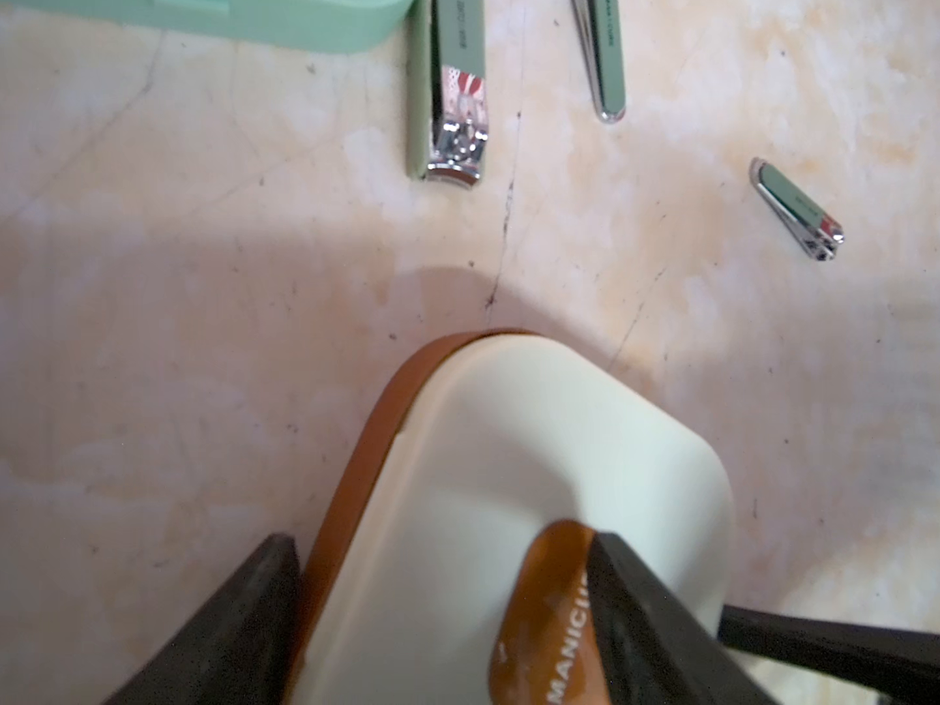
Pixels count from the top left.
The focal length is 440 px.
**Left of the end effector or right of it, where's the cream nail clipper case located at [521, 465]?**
right

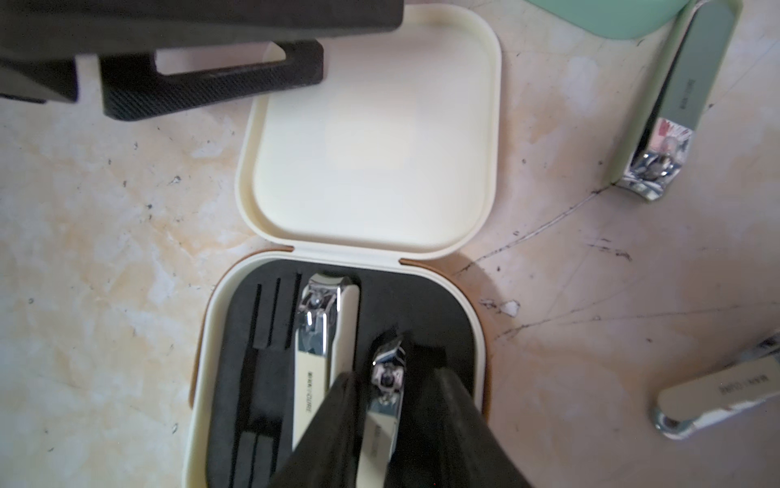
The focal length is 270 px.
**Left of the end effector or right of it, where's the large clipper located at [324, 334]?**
left

